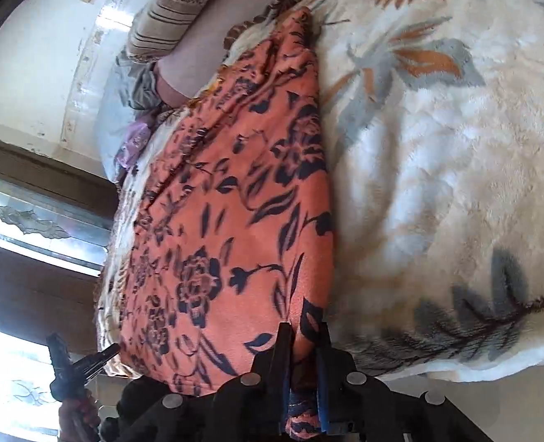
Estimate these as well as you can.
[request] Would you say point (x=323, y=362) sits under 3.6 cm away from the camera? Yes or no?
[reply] no
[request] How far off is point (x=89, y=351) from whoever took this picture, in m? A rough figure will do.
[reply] 0.91 m
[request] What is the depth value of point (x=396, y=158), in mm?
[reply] 111 mm
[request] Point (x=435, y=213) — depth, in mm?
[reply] 90 mm
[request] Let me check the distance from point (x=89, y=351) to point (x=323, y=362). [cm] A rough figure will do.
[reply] 139 cm
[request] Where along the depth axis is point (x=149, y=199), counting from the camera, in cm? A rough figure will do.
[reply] 47 cm
